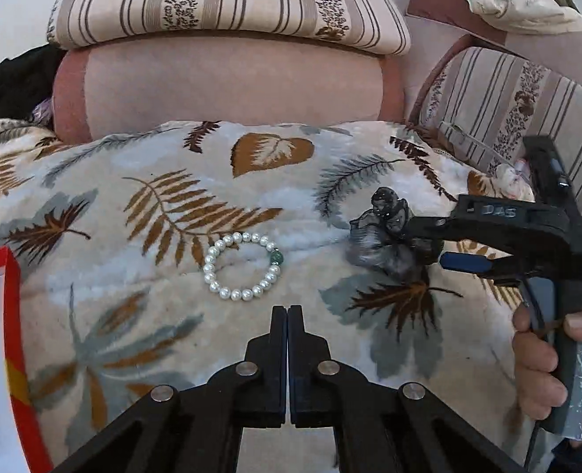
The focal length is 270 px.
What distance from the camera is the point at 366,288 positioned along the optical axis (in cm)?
23.6

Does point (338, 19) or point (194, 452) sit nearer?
point (194, 452)

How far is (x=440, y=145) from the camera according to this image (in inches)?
20.91

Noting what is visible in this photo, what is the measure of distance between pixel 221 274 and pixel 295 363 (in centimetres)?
14.7

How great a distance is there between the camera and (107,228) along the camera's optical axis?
0.736ft

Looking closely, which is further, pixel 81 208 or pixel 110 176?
pixel 110 176

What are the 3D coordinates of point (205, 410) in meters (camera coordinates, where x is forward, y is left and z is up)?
(0.059, 0.023, -0.046)

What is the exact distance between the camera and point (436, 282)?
25.4 cm

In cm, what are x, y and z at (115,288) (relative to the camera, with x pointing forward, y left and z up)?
(18.4, 14.1, -4.1)

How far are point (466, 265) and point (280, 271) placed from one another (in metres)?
0.18

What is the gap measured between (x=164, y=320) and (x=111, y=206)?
157 millimetres

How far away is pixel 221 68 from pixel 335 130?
0.819 ft

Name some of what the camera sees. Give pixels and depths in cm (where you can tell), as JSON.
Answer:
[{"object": "pink bolster", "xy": [223, 89], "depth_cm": 43.7}, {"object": "leaf-patterned blanket", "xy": [135, 213], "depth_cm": 24.8}, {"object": "white pearl bracelet", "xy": [243, 266]}, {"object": "red-edged box", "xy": [13, 314]}]

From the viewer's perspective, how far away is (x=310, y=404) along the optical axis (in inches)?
2.65

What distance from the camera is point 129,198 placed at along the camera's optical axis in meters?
0.26

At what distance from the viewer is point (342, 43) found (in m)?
0.44

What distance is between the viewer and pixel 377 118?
57.5 cm

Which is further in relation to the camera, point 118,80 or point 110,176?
point 118,80
